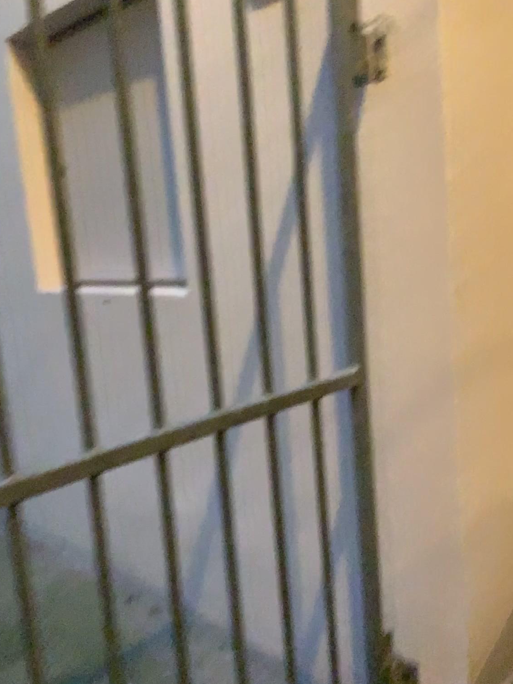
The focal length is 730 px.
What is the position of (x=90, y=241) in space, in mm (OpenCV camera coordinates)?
(-550, -333, 2407)

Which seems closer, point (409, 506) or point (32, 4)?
point (409, 506)

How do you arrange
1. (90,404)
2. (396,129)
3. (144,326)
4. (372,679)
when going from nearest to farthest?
1. (396,129)
2. (372,679)
3. (144,326)
4. (90,404)

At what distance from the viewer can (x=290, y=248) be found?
1690mm

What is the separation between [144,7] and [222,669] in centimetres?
166

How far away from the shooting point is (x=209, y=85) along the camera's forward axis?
5.76 feet

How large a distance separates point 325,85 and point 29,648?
1347 millimetres

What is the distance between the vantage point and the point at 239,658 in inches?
69.0

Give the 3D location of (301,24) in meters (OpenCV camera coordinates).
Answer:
(0.09, -0.64, 1.47)

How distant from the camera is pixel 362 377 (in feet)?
5.23

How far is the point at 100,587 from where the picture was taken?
114 centimetres

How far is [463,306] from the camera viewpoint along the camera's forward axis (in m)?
1.46

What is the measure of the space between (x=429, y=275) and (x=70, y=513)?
1.67 metres

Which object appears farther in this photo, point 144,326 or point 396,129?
point 144,326

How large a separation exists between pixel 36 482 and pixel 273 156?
97 centimetres

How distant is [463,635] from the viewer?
4.99 feet

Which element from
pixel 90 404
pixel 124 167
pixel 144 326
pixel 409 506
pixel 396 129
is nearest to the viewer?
pixel 124 167

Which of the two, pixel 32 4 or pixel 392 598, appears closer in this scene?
pixel 392 598

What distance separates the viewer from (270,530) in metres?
1.90

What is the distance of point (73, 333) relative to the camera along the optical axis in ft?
3.92

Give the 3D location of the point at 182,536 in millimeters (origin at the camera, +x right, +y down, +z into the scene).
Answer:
(-201, 527, 1967)

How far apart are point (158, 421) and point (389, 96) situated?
121 cm

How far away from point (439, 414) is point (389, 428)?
0.14 metres
